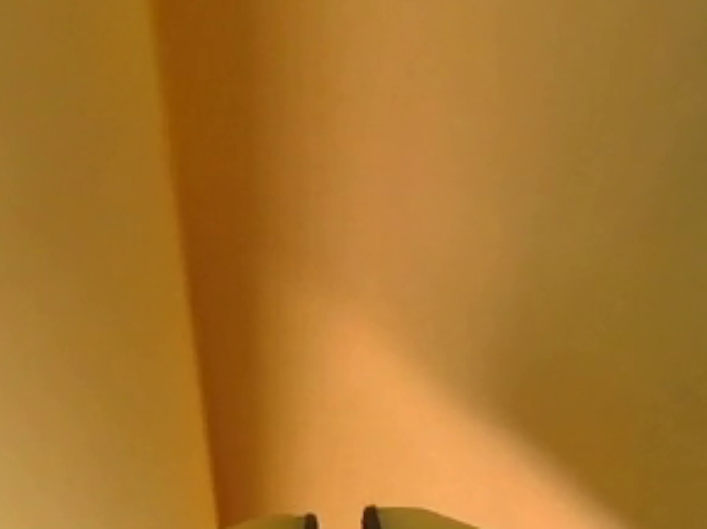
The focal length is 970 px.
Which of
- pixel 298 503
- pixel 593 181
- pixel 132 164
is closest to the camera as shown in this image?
pixel 593 181

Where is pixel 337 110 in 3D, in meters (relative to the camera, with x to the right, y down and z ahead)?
(-0.002, -0.019, 0.116)

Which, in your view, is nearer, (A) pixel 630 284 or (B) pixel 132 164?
(A) pixel 630 284

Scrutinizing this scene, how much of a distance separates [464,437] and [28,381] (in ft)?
0.168

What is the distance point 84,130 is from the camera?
0.111 metres

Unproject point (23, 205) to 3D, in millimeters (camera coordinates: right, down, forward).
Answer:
(-37, -7, 108)

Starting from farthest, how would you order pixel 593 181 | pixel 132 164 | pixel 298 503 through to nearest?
1. pixel 298 503
2. pixel 132 164
3. pixel 593 181

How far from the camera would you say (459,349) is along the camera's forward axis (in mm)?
113

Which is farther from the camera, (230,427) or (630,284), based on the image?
(230,427)

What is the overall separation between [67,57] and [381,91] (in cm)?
3.6

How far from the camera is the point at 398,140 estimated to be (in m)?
0.111

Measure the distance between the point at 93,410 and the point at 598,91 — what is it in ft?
0.223

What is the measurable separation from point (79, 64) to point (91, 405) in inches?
1.59

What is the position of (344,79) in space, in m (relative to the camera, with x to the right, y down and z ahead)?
(-0.001, -0.022, 0.113)

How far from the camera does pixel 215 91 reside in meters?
0.128

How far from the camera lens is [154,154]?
11.9 cm

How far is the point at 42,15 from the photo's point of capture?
0.105 m

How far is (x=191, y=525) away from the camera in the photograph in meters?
0.125

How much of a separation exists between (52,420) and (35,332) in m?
0.011

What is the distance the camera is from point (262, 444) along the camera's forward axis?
14.0cm

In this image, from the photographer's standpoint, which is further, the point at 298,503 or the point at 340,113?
the point at 298,503

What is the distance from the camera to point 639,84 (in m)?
0.090
